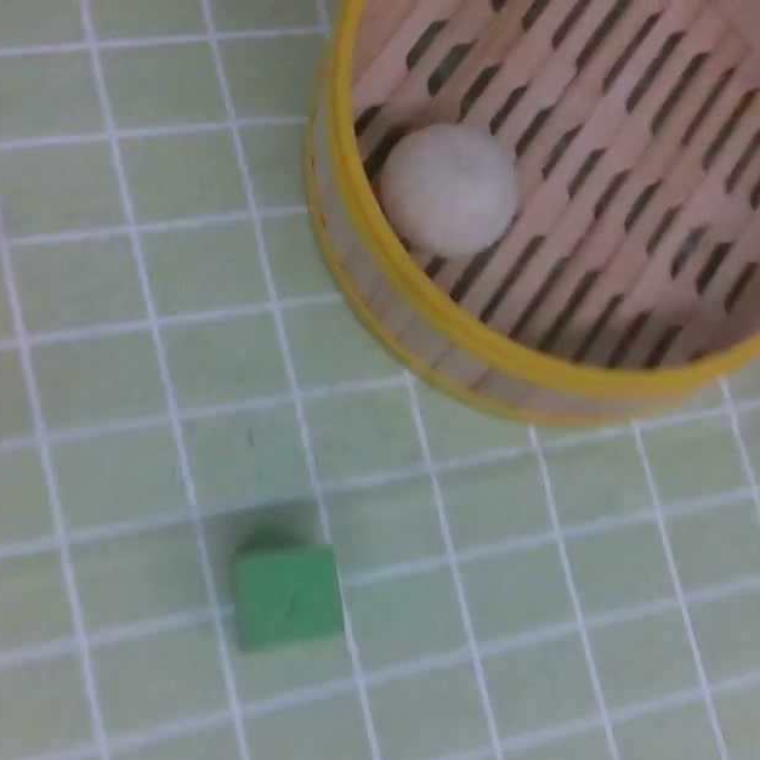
I'd like to know the width of the green cube. Answer: About 38 millimetres.
What is the distance between the camera and the basket? Answer: About 490 millimetres.
Work out how far the green cube is from the camera's viewpoint. Answer: About 397 millimetres.
